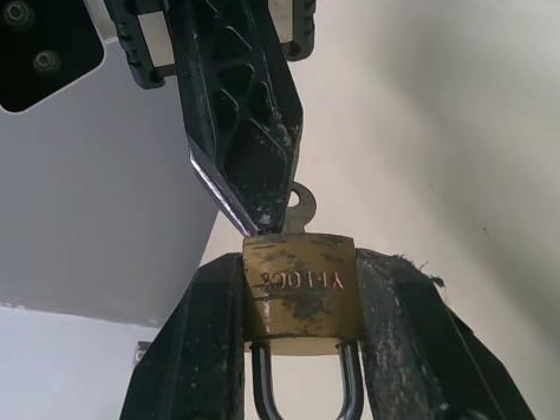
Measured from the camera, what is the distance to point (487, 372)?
6.6 cm

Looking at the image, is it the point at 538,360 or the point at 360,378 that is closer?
the point at 360,378

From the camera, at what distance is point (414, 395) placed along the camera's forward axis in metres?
0.065

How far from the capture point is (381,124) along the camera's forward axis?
0.274m

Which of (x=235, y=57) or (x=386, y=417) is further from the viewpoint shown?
(x=235, y=57)

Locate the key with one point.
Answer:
(294, 201)

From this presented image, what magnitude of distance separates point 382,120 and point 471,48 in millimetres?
71

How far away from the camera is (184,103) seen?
121mm

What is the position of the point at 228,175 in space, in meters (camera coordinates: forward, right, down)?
(0.108, -0.012, -0.008)

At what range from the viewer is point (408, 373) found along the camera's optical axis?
6.7cm

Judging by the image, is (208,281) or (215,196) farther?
(215,196)

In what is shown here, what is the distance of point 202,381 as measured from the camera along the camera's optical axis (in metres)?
0.062

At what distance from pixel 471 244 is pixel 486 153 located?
0.036m

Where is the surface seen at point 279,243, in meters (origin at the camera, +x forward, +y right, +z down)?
(0.095, 0.000, 0.007)

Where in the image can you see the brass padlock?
(300, 296)

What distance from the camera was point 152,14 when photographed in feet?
0.457

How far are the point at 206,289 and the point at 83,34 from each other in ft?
0.343

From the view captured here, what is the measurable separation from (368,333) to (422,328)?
0.019 meters

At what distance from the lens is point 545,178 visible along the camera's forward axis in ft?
0.520
